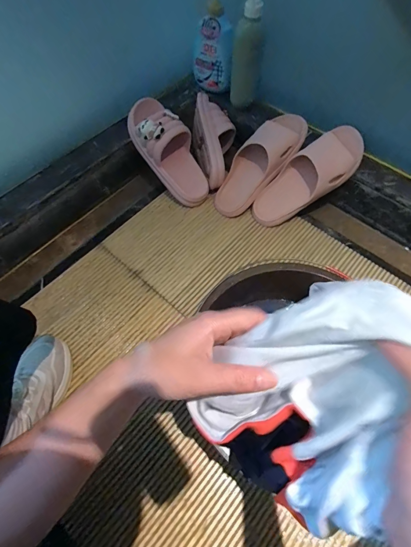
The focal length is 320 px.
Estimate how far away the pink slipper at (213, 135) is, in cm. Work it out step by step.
Edges: (217, 104), (210, 190)
True span across the view: about 20.4 cm
Span in pixels = sqrt((217 - 210)^2 + (190 - 104)^2) = 86 px
Depth = focal length * true span / span in pixels = 320 * 20.4 / 86 = 75.9 cm
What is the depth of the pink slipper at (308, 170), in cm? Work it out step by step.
Edges: (253, 216), (362, 137)
True span across the view: about 28.3 cm
Span in pixels = sqrt((362 - 253)^2 + (216 - 137)^2) = 135 px
Depth = focal length * true span / span in pixels = 320 * 28.3 / 135 = 67.1 cm
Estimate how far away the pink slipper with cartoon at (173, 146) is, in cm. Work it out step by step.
Edges: (134, 104), (206, 198)
True span across the view: about 26.0 cm
Span in pixels = sqrt((206 - 134)^2 + (198 - 104)^2) = 118 px
Depth = focal length * true span / span in pixels = 320 * 26.0 / 118 = 70.5 cm
